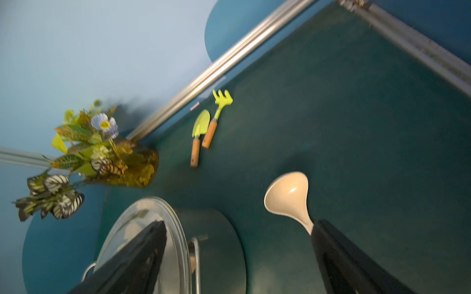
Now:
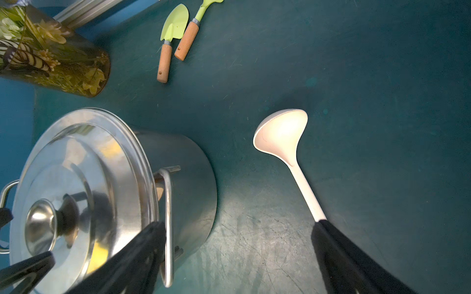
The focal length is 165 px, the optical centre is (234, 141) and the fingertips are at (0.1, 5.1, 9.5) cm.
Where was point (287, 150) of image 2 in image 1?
[299, 209]
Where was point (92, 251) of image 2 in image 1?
out of view
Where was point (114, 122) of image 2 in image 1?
[162, 205]
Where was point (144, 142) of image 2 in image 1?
[182, 218]
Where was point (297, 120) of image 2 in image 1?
[299, 180]
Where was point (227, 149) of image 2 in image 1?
[248, 216]
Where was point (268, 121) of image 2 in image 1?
[274, 184]
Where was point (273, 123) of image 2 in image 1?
[278, 185]
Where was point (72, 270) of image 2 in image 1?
out of view
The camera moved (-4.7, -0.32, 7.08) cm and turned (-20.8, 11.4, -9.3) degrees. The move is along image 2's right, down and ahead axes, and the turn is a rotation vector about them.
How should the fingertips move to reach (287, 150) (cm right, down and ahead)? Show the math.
Match in image 1: (299, 209)
Lens distortion: small
Corrected for the turn = (299, 209) rotated by (20.8, -11.4, 9.3) degrees = (254, 150)
Shift in x = 254 - 287 = -33 px
Pixels from centre = 254 - 234 = 20 px
Depth = (focal length * move right - pixels from centre * move ahead) / shift = (165 * (-4.7) - 20 * 7.08) / (-33) = (-775.5 - 141.6) / (-33) = -917.1 / (-33) = 27.8 cm
Right of the camera ≈ 9.0 cm
Down from the camera ≈ 1.3 cm
From the fingertips = (right, down, depth) - fingertips = (9.0, 1.3, 27.8) - (0.1, 5.1, 9.5) = (8.9, -3.8, 18.3) cm
Would the fingertips close on that exact spot? no
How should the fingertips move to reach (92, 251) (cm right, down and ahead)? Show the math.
Match in image 1: out of view, so can't triangulate
Estimated depth ≈ 16.6 cm
Right of the camera ≈ -14.3 cm
Down from the camera ≈ 10.4 cm
From the fingertips = (right, down, depth) - fingertips = (-14.3, 10.4, 16.6) - (0.1, 5.1, 9.5) = (-14.4, 5.3, 7.1) cm
Would the fingertips close on that exact spot? no
